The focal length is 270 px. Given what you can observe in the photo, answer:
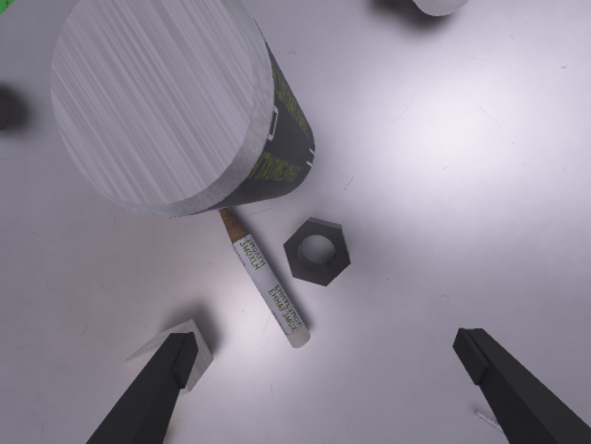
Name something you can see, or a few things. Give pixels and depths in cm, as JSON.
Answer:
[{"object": "nut", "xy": [313, 268], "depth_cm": 18.2}, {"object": "marker", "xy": [266, 281], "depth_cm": 18.7}, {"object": "can", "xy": [177, 106], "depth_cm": 7.0}]

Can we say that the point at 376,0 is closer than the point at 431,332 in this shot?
Yes

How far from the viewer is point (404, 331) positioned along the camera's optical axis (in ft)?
0.628

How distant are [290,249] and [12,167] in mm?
245

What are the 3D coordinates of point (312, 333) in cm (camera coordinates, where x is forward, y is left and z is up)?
(20.3, -1.2, -8.3)

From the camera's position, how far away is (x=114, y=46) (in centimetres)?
7.0

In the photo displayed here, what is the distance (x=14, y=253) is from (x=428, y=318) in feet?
1.122

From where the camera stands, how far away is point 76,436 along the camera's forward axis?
25.4cm

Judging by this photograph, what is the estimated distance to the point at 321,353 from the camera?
0.204 m

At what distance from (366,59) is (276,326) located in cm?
19.4

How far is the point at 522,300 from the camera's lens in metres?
0.176

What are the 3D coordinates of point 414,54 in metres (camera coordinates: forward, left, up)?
(0.168, -0.073, 0.102)

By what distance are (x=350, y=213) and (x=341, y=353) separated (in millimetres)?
103

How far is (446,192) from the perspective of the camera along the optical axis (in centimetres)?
17.5

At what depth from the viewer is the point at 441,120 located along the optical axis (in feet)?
0.558

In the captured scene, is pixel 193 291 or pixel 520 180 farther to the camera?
pixel 193 291

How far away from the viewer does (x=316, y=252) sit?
19.4cm
